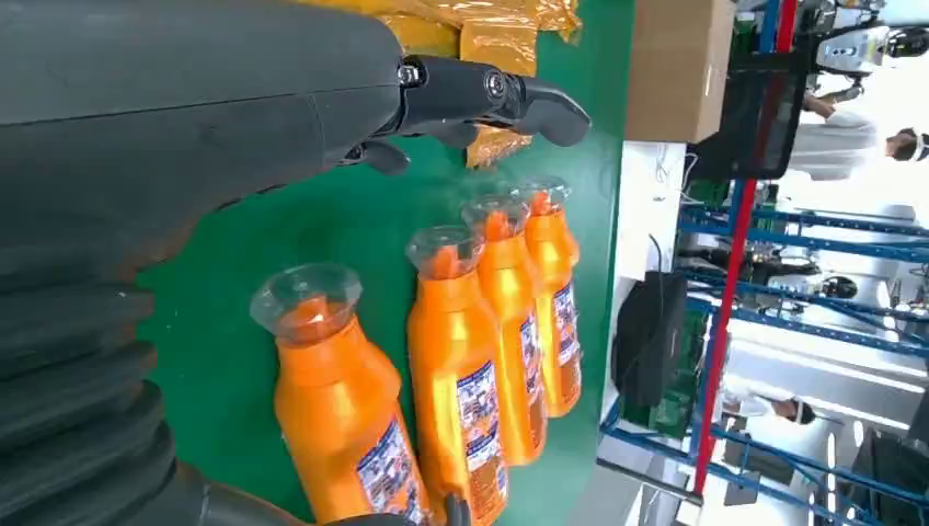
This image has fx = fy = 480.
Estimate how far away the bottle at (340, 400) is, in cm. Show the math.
True size ≈ 7.5 cm
Endpoints: (278, 416), (399, 386)
Apparent size = √((399 - 278)² + (416 - 386)²) = 125 px
Depth = focal length · true size / apparent size = 480 · 7.5 / 125 = 28.8 cm
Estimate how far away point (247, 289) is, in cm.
27.1
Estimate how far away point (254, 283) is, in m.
0.274
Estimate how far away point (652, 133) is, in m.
0.750
